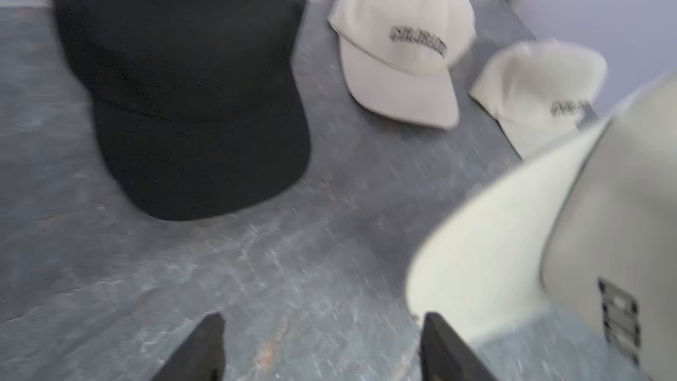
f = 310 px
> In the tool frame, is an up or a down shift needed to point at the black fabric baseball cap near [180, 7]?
up
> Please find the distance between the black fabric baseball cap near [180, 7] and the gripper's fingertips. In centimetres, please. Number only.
22.7
